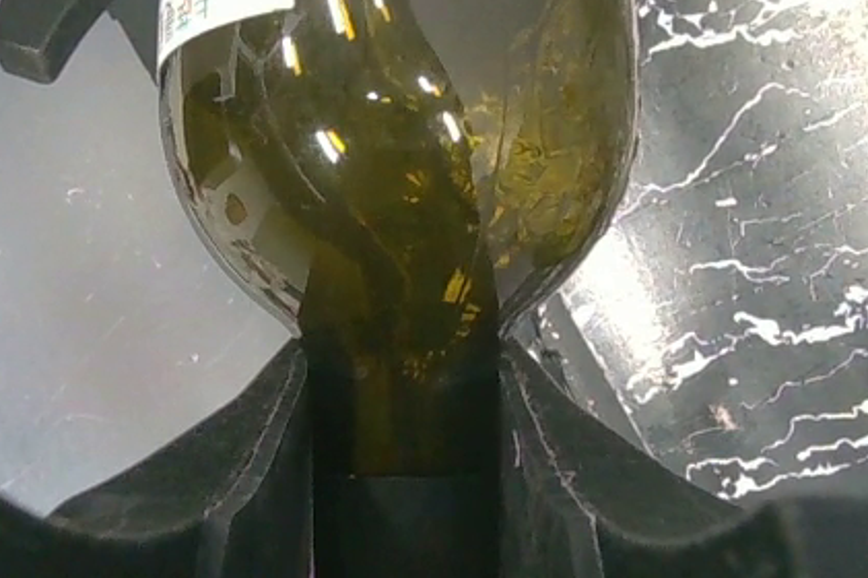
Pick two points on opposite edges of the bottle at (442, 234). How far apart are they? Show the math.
Real span ≈ 5.9 cm
Edges: (201, 234), (598, 234)
Span in the image = 598 - 201 = 397 px
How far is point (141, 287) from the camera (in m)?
0.495
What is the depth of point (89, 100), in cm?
47.8
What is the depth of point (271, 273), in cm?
11.6
